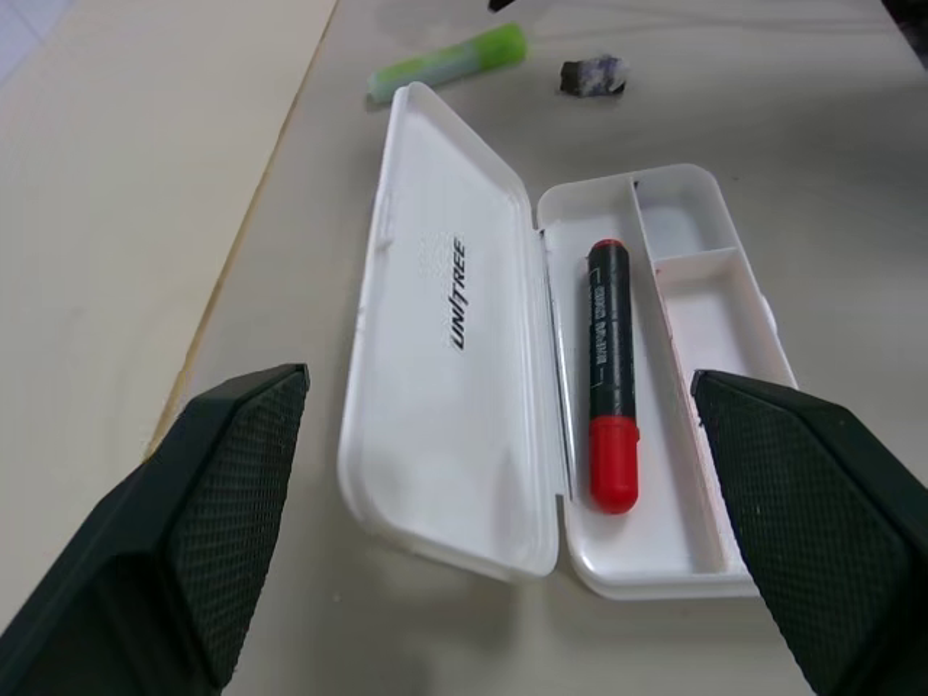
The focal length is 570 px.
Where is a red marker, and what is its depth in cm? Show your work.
Position in the image: (612, 376)
Opposite edges: (590, 377), (634, 377)
Size in pixels = 634 − 590 = 44 px
Actual size ≈ 1.6 cm
Depth = focal length × actual size / size in pixels = 570 × 1.6 / 44 = 20.7 cm
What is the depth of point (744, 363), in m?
0.213
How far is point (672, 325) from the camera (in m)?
0.230
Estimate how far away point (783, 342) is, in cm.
21.6
